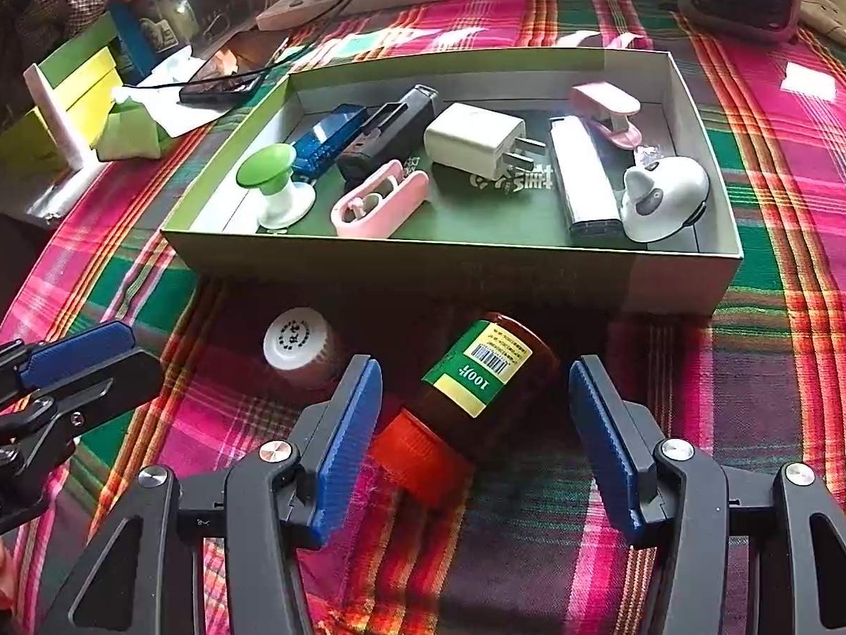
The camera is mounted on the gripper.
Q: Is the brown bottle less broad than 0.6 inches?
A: no
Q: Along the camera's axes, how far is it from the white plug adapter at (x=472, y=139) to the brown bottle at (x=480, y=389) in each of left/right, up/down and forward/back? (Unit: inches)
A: right: 0.1 inches, down: 3.5 inches and back: 3.3 inches
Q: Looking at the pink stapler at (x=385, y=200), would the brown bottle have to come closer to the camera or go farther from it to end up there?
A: farther
